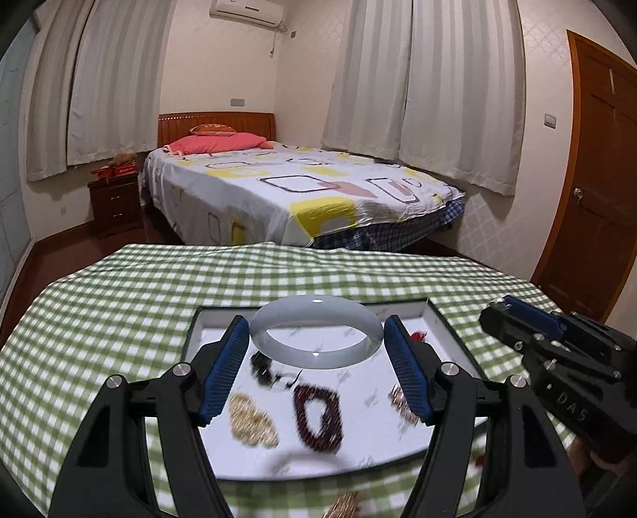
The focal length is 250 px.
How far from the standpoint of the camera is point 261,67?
85.94 inches

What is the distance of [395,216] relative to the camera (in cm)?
88.2

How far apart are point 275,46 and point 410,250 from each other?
2.812 meters

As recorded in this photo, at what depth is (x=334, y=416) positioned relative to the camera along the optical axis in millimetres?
208

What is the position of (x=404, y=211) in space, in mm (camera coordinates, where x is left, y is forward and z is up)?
(-339, 934, 185)

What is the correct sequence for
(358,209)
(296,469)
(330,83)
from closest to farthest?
(296,469)
(358,209)
(330,83)

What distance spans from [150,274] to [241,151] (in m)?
1.722

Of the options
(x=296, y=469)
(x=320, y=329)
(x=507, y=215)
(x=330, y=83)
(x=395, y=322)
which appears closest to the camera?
(x=395, y=322)

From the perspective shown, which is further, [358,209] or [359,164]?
[359,164]

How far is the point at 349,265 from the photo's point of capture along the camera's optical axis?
0.530m

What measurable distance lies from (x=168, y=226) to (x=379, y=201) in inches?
66.71

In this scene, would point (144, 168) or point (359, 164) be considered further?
point (144, 168)

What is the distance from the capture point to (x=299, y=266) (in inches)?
18.83

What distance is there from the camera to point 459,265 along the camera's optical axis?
58.0 centimetres

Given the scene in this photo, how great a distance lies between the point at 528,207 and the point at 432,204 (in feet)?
2.580

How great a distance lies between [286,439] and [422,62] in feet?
6.693

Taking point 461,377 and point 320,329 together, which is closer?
point 461,377

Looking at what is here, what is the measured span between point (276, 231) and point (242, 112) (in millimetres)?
2425

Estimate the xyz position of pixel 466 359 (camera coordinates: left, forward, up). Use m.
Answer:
(-0.186, 0.256, -0.126)

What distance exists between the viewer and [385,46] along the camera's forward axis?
1.362 m

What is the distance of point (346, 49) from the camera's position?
61.49 inches

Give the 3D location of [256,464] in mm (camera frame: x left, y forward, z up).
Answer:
(54, 158, -180)

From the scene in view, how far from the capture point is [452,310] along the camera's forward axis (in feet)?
1.263
